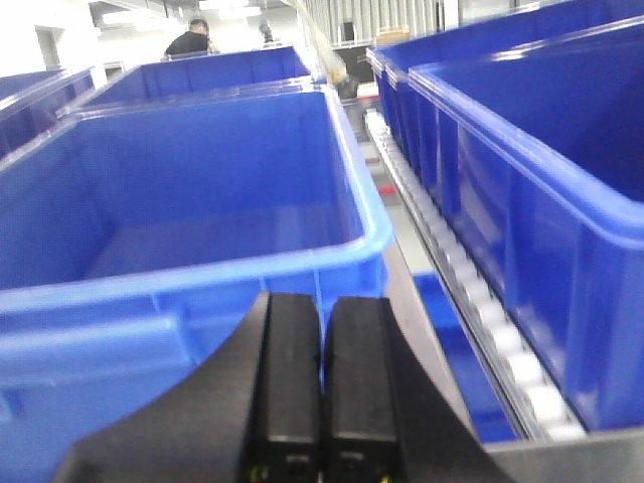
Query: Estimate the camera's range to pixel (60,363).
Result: From the lens, pixel (60,363) is about 25.0 cm away.
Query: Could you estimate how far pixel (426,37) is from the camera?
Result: The camera sees pixel (426,37) at a depth of 93.0 cm.
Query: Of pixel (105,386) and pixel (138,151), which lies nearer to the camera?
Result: Of pixel (105,386) and pixel (138,151), the shallower in depth is pixel (105,386).
